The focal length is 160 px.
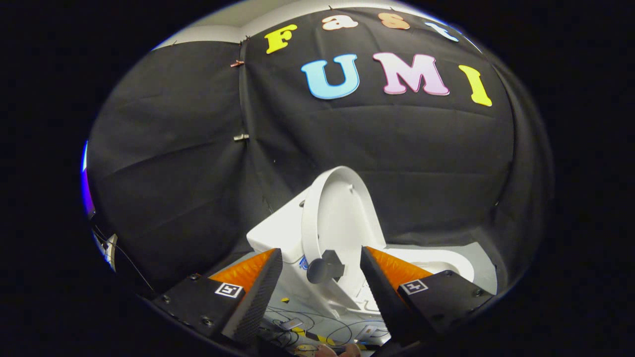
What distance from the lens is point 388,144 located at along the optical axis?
759 mm

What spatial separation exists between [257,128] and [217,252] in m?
1.116

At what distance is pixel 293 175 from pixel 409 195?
746 mm

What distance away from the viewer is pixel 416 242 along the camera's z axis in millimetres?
894

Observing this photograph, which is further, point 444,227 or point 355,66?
point 444,227

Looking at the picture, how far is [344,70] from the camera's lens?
0.687 meters

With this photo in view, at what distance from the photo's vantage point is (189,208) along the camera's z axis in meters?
0.774

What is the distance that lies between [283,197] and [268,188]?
148 mm

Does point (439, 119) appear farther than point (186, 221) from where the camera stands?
No

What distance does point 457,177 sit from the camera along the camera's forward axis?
2.149 feet

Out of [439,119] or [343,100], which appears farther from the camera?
[343,100]

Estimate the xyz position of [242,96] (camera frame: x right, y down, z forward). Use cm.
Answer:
(-60.3, -76.3, 94.6)

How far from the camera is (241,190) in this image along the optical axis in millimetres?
1102

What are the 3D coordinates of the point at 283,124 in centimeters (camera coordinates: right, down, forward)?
(-25.0, -44.5, 94.9)

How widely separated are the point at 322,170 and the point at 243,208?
27.34 inches

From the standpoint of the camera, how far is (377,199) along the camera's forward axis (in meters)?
0.909

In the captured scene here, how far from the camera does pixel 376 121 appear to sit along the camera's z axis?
2.415 ft
